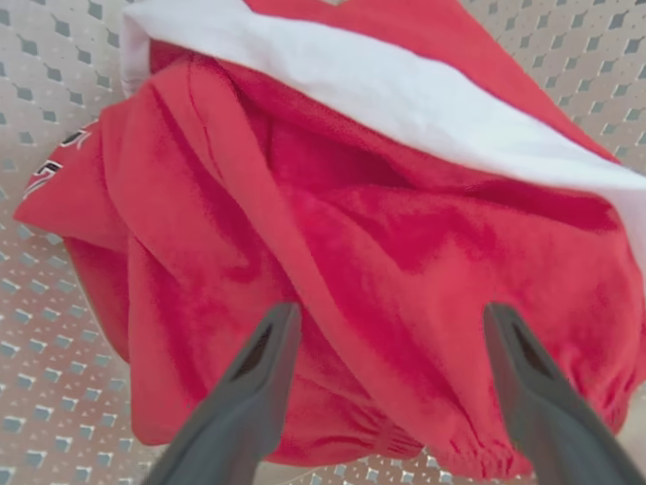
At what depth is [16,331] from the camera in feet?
0.680

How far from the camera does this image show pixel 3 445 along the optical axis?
0.170 meters

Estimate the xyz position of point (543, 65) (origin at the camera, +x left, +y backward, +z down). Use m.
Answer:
(-0.104, -0.211, -0.084)

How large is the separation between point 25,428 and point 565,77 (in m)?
0.268

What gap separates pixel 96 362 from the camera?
0.744ft

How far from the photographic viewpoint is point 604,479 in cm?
5.4

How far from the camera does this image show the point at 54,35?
19.4cm

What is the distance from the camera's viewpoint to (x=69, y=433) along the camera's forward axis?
199mm

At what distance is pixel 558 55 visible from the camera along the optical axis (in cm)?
20.3

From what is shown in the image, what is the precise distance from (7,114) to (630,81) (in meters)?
0.254

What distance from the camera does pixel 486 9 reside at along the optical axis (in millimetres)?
223

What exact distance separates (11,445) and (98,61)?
0.498 feet

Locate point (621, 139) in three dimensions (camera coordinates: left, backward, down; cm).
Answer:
(-13.2, -18.9, -4.7)

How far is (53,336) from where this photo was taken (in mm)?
220

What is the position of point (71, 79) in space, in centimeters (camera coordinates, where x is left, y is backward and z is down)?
(10.1, -21.1, -6.6)
